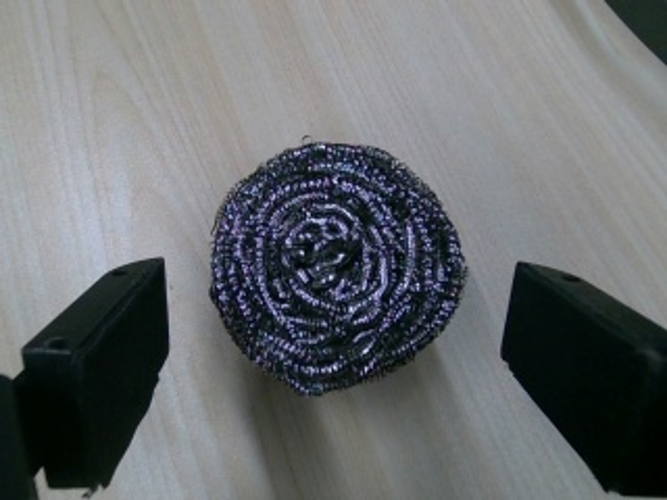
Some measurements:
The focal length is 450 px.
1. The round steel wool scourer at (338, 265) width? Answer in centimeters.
About 5.6 centimeters across.
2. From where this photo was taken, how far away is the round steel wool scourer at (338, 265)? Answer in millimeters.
The camera is 96 millimeters from the round steel wool scourer at (338, 265).
